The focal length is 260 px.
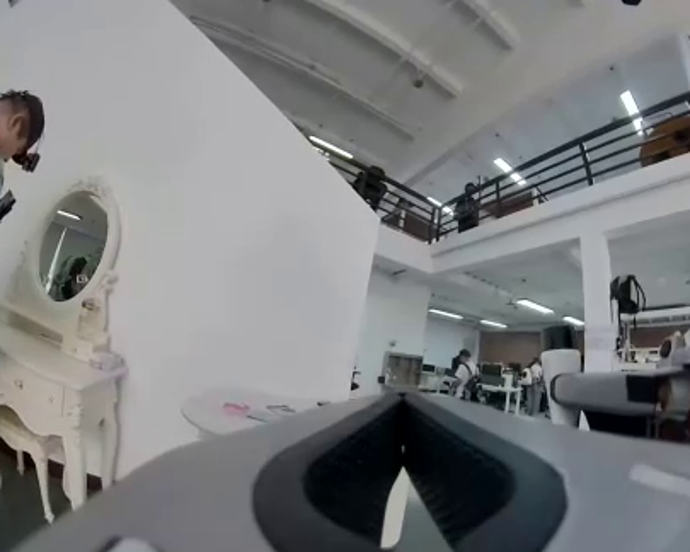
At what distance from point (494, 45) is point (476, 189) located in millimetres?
2880

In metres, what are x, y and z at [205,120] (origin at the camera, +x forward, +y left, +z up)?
(1.478, 0.937, 0.979)

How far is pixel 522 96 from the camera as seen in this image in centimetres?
293.8

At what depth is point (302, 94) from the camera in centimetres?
529.8

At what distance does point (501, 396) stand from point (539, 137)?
18.891ft

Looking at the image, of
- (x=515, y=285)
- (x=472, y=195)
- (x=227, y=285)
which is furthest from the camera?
(x=515, y=285)

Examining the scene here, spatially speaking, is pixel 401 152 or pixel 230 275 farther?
pixel 401 152

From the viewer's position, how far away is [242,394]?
1308mm

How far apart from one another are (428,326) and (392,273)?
178.4 centimetres

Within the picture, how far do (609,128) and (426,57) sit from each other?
3.565 m

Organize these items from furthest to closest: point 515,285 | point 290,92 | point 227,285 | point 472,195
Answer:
1. point 290,92
2. point 515,285
3. point 472,195
4. point 227,285

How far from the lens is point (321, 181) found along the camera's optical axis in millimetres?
1737

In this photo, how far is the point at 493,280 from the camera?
13.934 feet

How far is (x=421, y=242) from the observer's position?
3917 mm

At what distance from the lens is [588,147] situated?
210.0 cm

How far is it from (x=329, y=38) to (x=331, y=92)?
47.46 inches

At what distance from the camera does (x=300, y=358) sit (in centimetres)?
150.5

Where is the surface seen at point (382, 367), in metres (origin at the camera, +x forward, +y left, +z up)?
(4.478, -0.636, -1.657)

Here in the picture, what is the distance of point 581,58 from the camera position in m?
1.999

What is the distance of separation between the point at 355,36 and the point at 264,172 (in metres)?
4.493

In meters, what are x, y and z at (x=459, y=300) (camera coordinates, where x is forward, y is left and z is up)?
(5.331, -2.525, -0.568)

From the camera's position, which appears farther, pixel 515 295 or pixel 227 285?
pixel 515 295

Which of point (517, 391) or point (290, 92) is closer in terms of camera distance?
point (517, 391)
